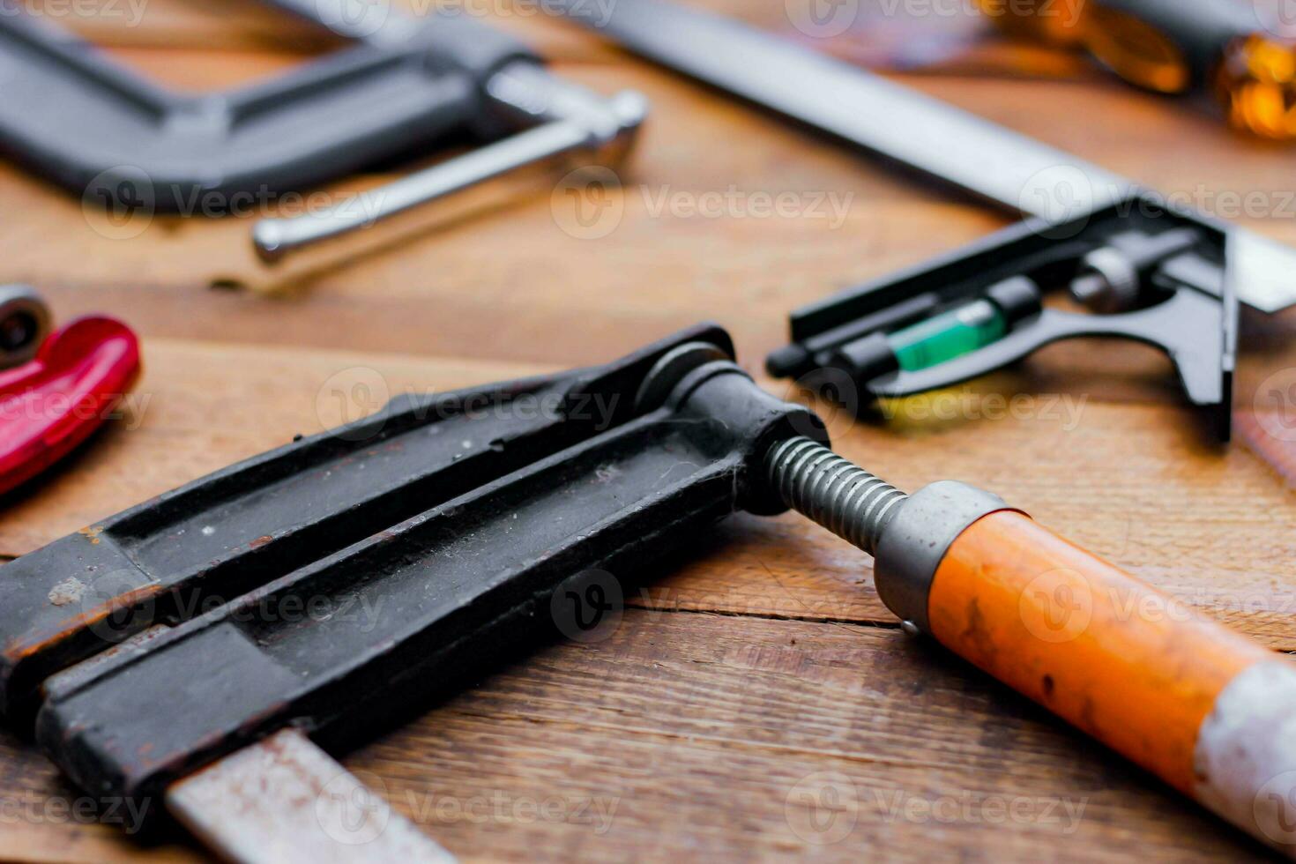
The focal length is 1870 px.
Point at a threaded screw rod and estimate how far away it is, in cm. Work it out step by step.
Pixel: (832, 491)
Endpoints: (769, 452), (887, 525)
Apparent size = √((887 - 769)² + (525 - 452)²) = 139 px
True size ≈ 2.6 cm
Distance from the camera = focal length · true size / apparent size = 1870 · 2.6 / 139 = 35.0 cm
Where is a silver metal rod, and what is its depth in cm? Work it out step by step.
Pixel: (419, 188)
Endpoints: (256, 245), (584, 129)
Apparent size = √((584 - 256)² + (245 - 129)²) = 348 px
True size ≈ 9.2 cm
Distance from the camera = focal length · true size / apparent size = 1870 · 9.2 / 348 = 49.4 cm
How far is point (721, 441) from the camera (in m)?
0.364
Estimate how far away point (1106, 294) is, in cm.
42.8
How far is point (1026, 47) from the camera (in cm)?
60.1
